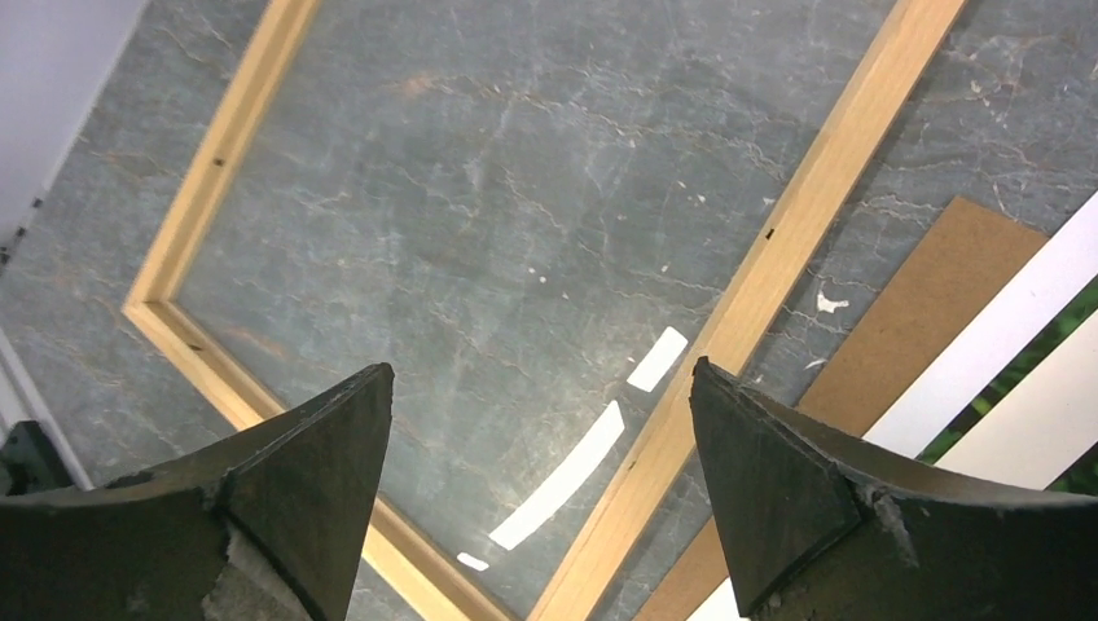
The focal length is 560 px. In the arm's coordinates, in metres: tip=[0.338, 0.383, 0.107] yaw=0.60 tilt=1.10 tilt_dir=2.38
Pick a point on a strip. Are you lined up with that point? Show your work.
Strip: pixel (1054, 277)
Spot straight below the gripper: (626, 388)
Error right in the image ≈ 0.146 m
Error up in the image ≈ 0.033 m
Image right, in the arm's axes = (cos(yaw), sin(yaw)) = (cos(0.60), sin(0.60)) = (0.825, 0.565)
Image up, in the arm's axes = (-sin(yaw), cos(yaw)) = (-0.565, 0.825)
Move = error right × image right + error up × image up = 0.146 × (0.825, 0.565) + 0.033 × (-0.565, 0.825) = (0.102, 0.110) m
Goal = tip + move = (0.338, 0.383) + (0.102, 0.110) = (0.440, 0.493) m
Distance to move = √(0.102² + 0.110²) = 0.150 m
Lined up (within 0.02 m)? 0.150 ≥ 0.02, so no
